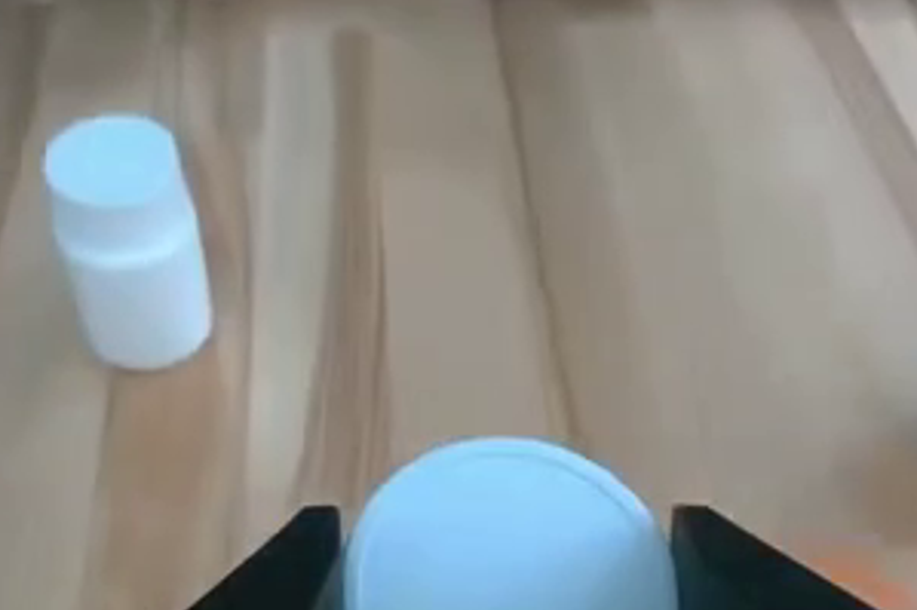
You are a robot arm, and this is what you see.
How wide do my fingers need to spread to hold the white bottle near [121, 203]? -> Approximately 0.038 m
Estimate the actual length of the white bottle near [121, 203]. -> Approximately 0.077 m
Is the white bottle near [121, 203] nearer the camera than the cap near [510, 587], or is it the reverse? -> The cap
